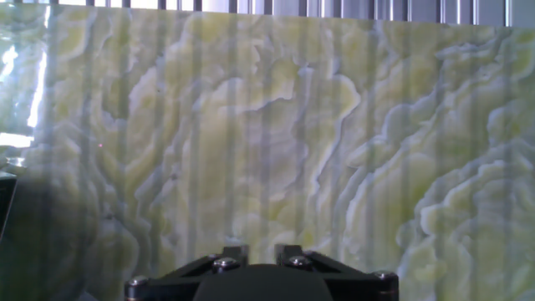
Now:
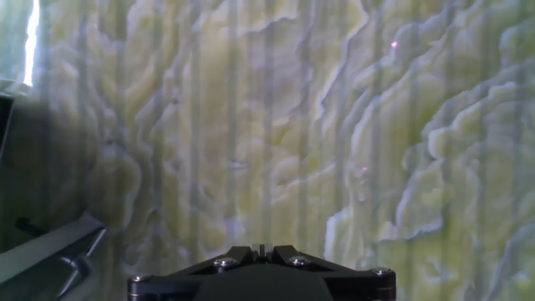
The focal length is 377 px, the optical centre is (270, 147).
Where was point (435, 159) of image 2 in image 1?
[427, 235]
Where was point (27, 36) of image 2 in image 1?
[30, 113]
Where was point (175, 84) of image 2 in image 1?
[174, 161]
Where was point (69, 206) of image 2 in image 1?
[67, 280]
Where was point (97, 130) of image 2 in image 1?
[97, 204]
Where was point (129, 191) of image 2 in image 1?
[126, 265]
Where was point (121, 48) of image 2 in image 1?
[123, 125]
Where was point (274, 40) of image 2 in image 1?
[271, 119]
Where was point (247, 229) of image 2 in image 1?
out of view
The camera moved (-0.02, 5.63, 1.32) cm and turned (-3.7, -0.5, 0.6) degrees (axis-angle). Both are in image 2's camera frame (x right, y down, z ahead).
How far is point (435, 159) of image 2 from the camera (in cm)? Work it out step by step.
Match in image 1: (427, 235)
Lens distortion: small
Without the rotation = (427, 235) rotated by (3.7, 0.5, -0.6) degrees = (430, 208)
Disparity in y = 208 - 159 = 49 px
Pixels from centre = 208 - 147 = 61 px
Depth = (focal length × move down - pixels from centre × move ahead) / disparity = (377 × 5.63 - 61 × 1.32) / 49 = (2122.51 - 80.52) / 49 = 2041.99 / 49 = 41.7 cm
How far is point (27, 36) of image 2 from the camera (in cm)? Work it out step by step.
Match in image 1: (30, 113)
Lens distortion: small
Without the rotation = (30, 113) rotated by (3.7, 0.5, -0.6) degrees = (32, 91)
Disparity in y = 91 - 36 = 55 px
Pixels from centre = 91 - 147 = -56 px
Depth = (focal length × move down - pixels from centre × move ahead) / disparity = (377 × 5.63 - (-56) × 1.32) / 55 = (2122.51 - (-73.92)) / 55 = 2196.43 / 55 = 39.9 cm
